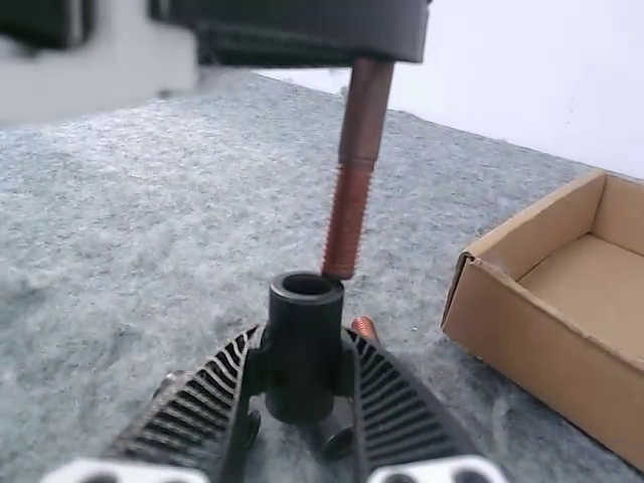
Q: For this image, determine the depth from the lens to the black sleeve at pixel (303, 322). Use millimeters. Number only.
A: 109
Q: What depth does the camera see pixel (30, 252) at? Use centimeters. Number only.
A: 24.5
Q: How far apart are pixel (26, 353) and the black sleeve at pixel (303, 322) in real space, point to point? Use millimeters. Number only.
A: 140
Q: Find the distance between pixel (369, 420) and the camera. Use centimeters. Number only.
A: 9.0
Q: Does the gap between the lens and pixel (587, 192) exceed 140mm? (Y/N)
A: Y
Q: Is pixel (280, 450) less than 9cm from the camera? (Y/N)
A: N
